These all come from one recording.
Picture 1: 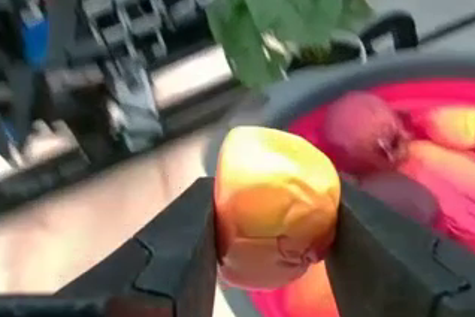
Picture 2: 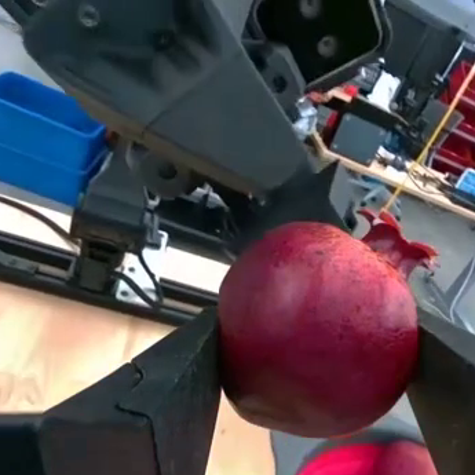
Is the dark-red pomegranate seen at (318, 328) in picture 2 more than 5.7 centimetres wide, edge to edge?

no

